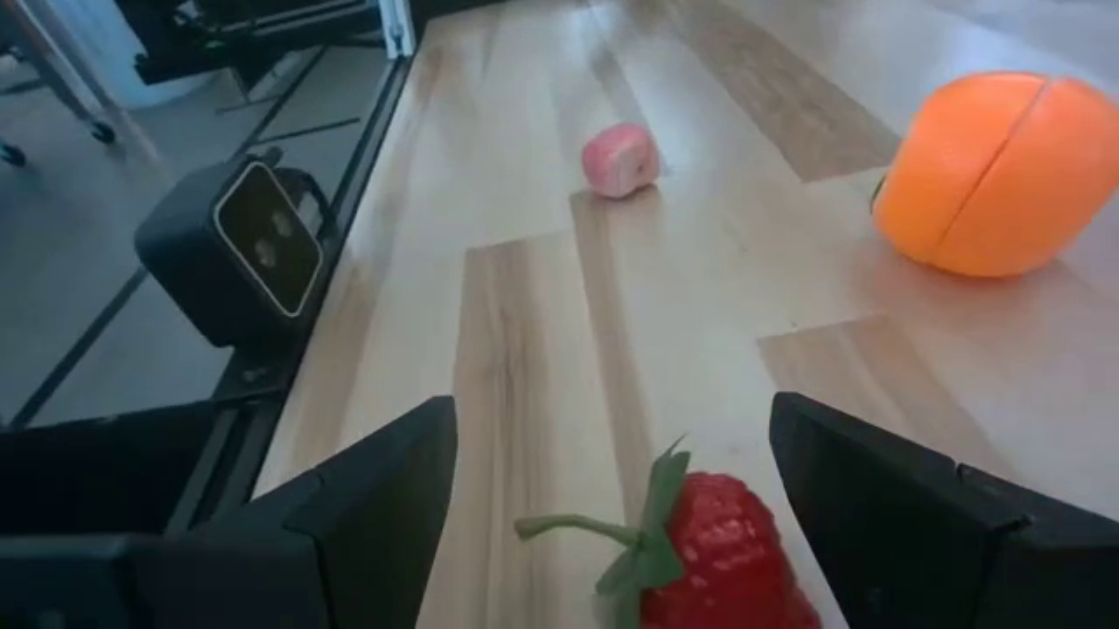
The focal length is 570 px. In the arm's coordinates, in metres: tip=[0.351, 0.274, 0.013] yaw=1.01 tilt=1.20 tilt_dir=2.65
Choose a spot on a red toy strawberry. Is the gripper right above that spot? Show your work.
Red toy strawberry: at (701, 573)
Going straight down, the gripper lands at: (630, 491)
Offset right in the picture ≈ 0.011 m
Offset up in the picture ≈ -0.027 m
Picture right, in the arm's axes = (cos(yaw), sin(yaw)) = (cos(1.01), sin(1.01)) = (0.532, 0.847)
Picture up, in the arm's axes = (-sin(yaw), cos(yaw)) = (-0.847, 0.532)
Move = offset right · picture right + offset up · picture up = 0.011 · (0.532, 0.847) + (-0.027) · (-0.847, 0.532) = (0.029, -0.005) m
Target = tip + move = (0.351, 0.274) + (0.029, -0.005) = (0.380, 0.269) m
Distance to move = √(0.029² + (-0.005)²) = 0.029 m
Lined up (within 0.02 m)? 0.029 ≥ 0.02, so no
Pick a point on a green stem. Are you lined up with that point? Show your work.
Green stem: at (530, 526)
Going straight down, the gripper lands at: (630, 491)
Offset right in the picture ≈ -0.022 m
Offset up in the picture ≈ -0.007 m
Picture right, in the arm's axes = (cos(yaw), sin(yaw)) = (cos(1.01), sin(1.01)) = (0.532, 0.847)
Picture up, in the arm's axes = (-sin(yaw), cos(yaw)) = (-0.847, 0.532)
Move = offset right · picture right + offset up · picture up = -0.022 · (0.532, 0.847) + (-0.007) · (-0.847, 0.532) = (-0.006, -0.022) m
Target = tip + move = (0.351, 0.274) + (-0.006, -0.022) = (0.345, 0.252) m
Distance to move = √((-0.006)² + (-0.022)²) = 0.023 m
Lined up (within 0.02 m)? 0.023 ≥ 0.02, so no
